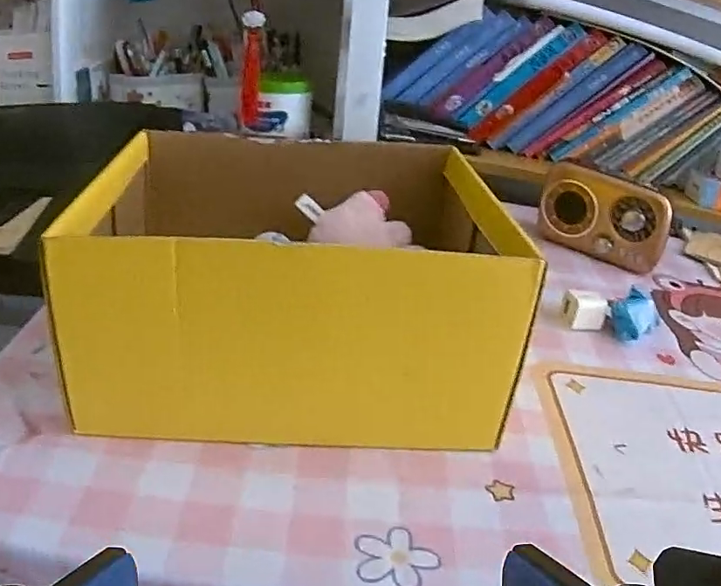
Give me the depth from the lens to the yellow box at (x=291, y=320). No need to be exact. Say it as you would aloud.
thirty centimetres

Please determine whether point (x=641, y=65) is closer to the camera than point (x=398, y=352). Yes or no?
no

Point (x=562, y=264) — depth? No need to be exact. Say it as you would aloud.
sixty-two centimetres

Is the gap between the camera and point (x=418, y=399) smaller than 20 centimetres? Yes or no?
no

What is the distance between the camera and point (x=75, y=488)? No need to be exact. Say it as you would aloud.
twenty-nine centimetres

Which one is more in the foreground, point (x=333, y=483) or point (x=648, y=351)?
point (x=333, y=483)

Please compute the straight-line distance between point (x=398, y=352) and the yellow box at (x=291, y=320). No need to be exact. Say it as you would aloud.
five centimetres

